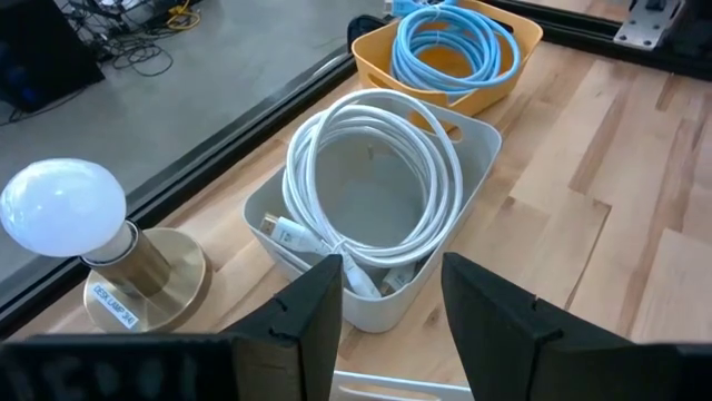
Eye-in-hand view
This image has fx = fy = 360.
the grey bin at (473, 150) horizontal offset from tool tip - 9.6 centimetres to the right.
fingertip plane to the grey bin at (473, 150) - 23.7 centimetres.
fingers to the white coil at (373, 167) forward along the gripper's pointing direction - 28.9 centimetres.
